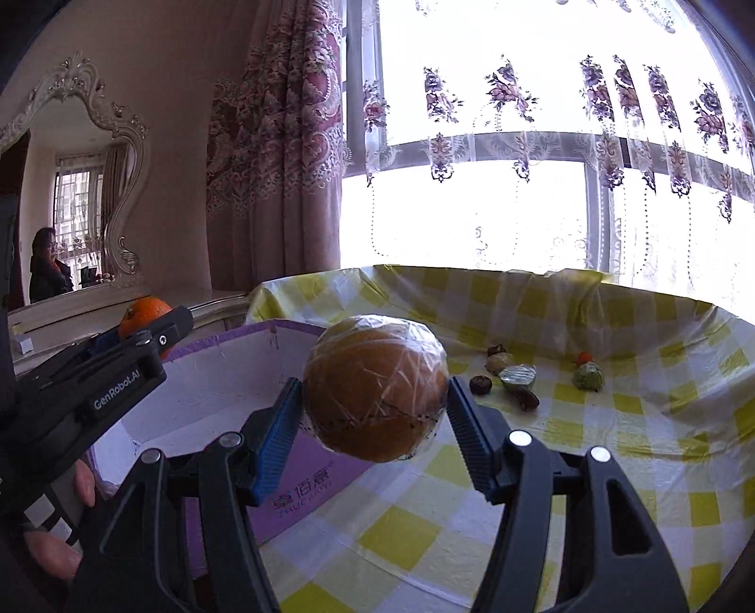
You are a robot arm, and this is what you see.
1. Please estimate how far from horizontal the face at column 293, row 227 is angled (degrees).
89°.
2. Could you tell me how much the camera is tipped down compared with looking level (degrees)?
15°.
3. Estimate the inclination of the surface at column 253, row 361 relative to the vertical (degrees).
1°.
